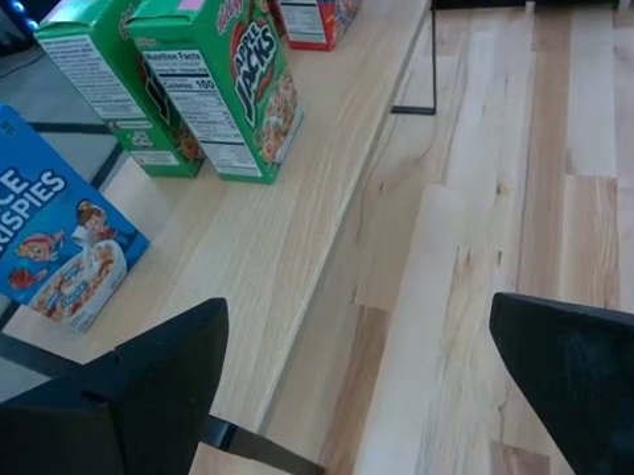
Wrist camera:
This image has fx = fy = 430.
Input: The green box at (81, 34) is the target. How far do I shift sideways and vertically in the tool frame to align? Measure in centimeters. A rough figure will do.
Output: 14 centimeters to the left, 8 centimeters up
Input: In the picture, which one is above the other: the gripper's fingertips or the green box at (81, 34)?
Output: the green box at (81, 34)
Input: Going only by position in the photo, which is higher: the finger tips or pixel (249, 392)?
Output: the finger tips
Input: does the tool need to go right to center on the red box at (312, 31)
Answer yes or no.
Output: no
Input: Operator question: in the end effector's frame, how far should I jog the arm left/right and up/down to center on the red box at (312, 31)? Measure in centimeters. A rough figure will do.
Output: 2 centimeters to the left, 10 centimeters up
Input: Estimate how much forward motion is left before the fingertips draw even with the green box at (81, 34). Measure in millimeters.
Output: 154 millimeters
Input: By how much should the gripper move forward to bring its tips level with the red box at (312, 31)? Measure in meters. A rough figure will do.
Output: 0.29 meters
